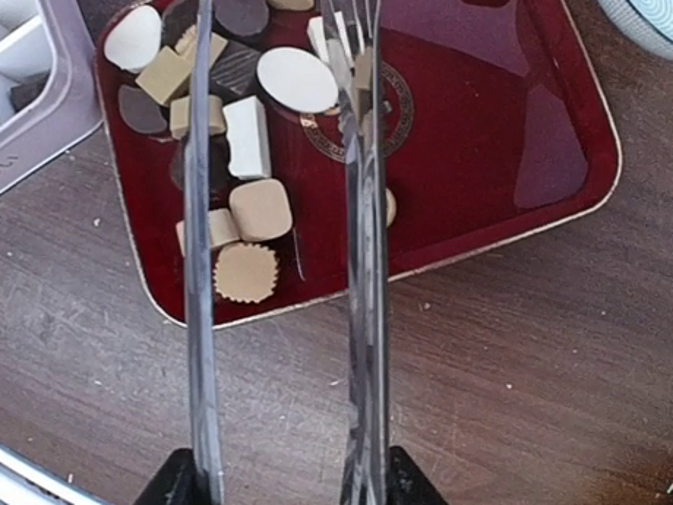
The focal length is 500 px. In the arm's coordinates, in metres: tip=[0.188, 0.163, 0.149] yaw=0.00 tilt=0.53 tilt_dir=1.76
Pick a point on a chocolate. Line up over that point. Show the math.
Chocolate: pixel (142, 113)
Spot straight below the gripper: (321, 347)
Error right in the image ≈ -0.083 m
Error up in the image ≈ 0.115 m
Image right, in the arm's axes = (cos(yaw), sin(yaw)) = (cos(0.00), sin(0.00)) = (1.000, 0.000)
Image up, in the arm's axes = (-sin(yaw), cos(yaw)) = (0.000, 1.000)
Move = error right × image right + error up × image up = -0.083 × (1.000, 0.000) + 0.115 × (0.000, 1.000) = (-0.083, 0.115) m
Target = tip + move = (0.188, 0.163) + (-0.083, 0.115) = (0.105, 0.278) m
Length of the move = √((-0.083)² + 0.115²) = 0.142 m
Lined up before the move (within 0.02 m)? 0.142 ≥ 0.02, so no
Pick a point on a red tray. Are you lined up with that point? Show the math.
Red tray: pixel (502, 145)
Spot straight below the gripper: (321, 347)
Error right in the image ≈ 0.093 m
Error up in the image ≈ 0.095 m
Image right, in the arm's axes = (cos(yaw), sin(yaw)) = (cos(0.00), sin(0.00)) = (1.000, 0.000)
Image up, in the arm's axes = (-sin(yaw), cos(yaw)) = (0.000, 1.000)
Move = error right × image right + error up × image up = 0.093 × (1.000, 0.000) + 0.095 × (0.000, 1.000) = (0.093, 0.095) m
Target = tip + move = (0.188, 0.163) + (0.093, 0.095) = (0.281, 0.258) m
Length of the move = √(0.093² + 0.095²) = 0.133 m
Lined up (within 0.02 m)? 0.133 ≥ 0.02, so no
